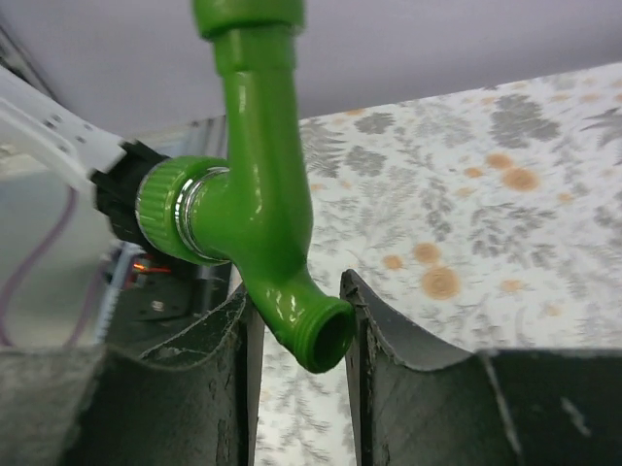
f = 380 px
Query: distance from camera to the point at column 509, row 160 (cm)? Round it.
Result: 49
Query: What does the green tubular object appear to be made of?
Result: It appears to be made of glossy plastic.
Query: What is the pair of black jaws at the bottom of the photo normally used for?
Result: Gripping and holding objects.
Query: What's the distance from my viewpoint to the green faucet @ column 261, row 208 (cm)? Round it.
Result: 10
Query: How much distance separates the camera from the point at column 223, row 200 (cm)? Round it.
Result: 11
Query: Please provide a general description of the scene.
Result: A glossy green tubular object with an open end is positioned by the black jaws of a gripper, with a dark collar and a white part attached at its left. Behind it lies a pale surface decorated with grey floral shapes and orange spots. Blurred dark equipment with a small orange-red area is visible at the left.
Query: Which is more close to camera, the point at column 585, row 302 or the point at column 58, row 34?
Result: point at column 585, row 302
